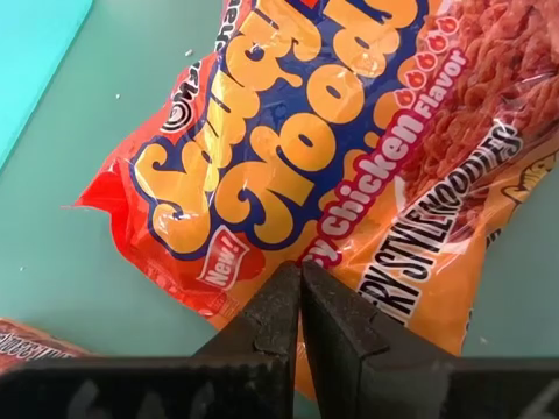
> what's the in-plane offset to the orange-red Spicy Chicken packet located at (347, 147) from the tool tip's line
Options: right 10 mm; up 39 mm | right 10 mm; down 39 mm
right 10 mm; up 39 mm
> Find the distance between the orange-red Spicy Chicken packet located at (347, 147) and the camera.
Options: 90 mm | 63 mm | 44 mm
90 mm
